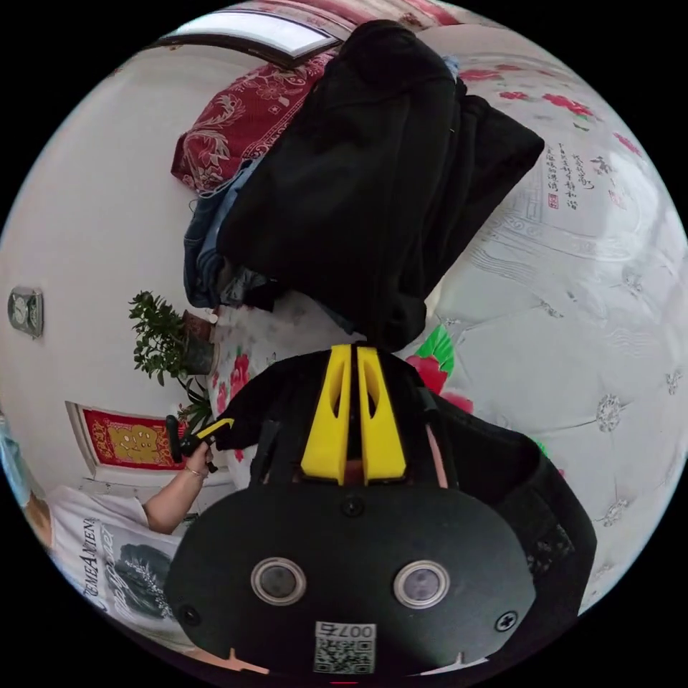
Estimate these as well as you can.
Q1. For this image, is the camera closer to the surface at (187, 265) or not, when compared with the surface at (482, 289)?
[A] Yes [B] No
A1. B

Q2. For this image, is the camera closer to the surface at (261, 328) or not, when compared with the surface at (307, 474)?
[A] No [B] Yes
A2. A

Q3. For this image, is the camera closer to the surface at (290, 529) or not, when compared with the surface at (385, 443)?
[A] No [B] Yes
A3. B

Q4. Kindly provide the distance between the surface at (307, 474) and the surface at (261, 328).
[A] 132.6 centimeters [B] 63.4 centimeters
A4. B

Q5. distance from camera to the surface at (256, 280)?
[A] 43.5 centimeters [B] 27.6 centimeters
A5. A

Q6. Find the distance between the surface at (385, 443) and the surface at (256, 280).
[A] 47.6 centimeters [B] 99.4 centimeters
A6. A

